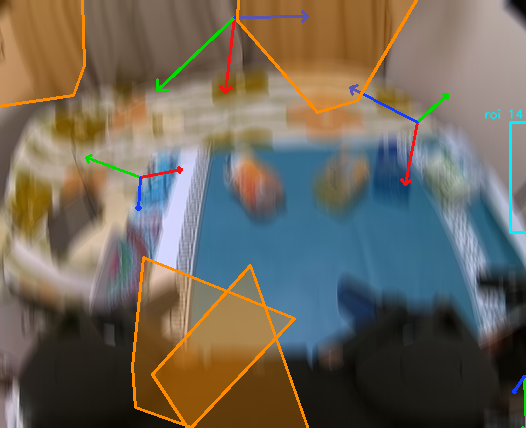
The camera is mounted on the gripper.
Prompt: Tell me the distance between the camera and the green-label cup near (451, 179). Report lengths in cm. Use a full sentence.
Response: From the viewpoint of this photo, the green-label cup near (451, 179) is 30.1 cm away.

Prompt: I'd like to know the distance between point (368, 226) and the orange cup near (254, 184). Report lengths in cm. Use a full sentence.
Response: The orange cup near (254, 184) lies at a distance from point (368, 226) of about 17.2 cm.

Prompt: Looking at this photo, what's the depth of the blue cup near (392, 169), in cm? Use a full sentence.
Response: The camera depth at the blue cup near (392, 169) is 31.4 cm.

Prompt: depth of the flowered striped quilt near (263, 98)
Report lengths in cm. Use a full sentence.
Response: The distance between the lens and the flowered striped quilt near (263, 98) is 91.6 cm.

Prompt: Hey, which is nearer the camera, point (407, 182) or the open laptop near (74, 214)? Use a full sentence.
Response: From the camera's viewpoint, the closer of point (407, 182) and the open laptop near (74, 214) is point (407, 182).

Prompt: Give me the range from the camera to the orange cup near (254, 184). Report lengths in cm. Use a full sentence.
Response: From the lens, the orange cup near (254, 184) is about 31.9 cm away.

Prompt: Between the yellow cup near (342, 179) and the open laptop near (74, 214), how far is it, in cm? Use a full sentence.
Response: The straight-line distance between the open laptop near (74, 214) and the yellow cup near (342, 179) is 80.8 cm.

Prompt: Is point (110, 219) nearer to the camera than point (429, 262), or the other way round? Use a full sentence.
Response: Measured from the camera, the closer of point (429, 262) and point (110, 219) is point (429, 262).

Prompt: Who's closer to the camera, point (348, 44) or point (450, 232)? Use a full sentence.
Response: Between point (450, 232) and point (348, 44), the nearer to the camera turns out to be point (450, 232).

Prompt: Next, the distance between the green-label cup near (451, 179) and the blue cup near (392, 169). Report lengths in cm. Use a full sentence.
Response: From the green-label cup near (451, 179) to the blue cup near (392, 169) it is 11.5 cm.

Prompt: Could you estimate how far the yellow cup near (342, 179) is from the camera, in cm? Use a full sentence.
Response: The camera is separated from the yellow cup near (342, 179) by 30.7 cm.

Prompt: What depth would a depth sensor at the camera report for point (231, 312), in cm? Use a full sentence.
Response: Point (231, 312) has a depth from the camera of 27.8 cm.

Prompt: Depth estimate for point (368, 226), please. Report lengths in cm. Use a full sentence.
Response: Seen from the camera, point (368, 226) lies at a depth of 32.8 cm.

